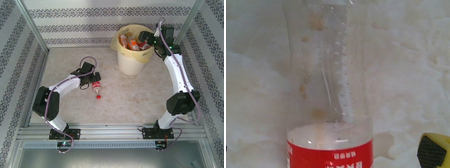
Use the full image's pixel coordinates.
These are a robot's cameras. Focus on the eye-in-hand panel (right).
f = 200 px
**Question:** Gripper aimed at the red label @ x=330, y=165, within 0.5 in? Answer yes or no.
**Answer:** No.

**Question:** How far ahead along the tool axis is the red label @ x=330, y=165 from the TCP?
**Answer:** 9 mm.

